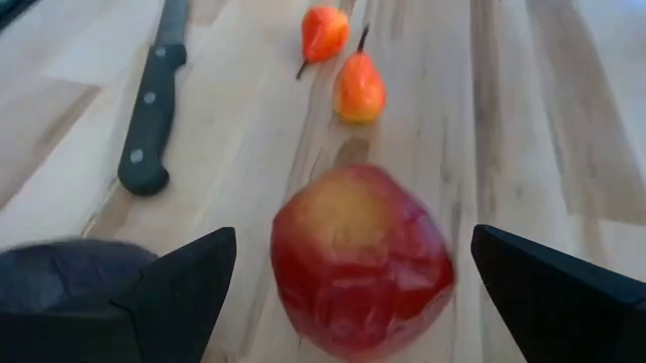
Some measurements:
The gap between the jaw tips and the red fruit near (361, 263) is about 0.024 meters.
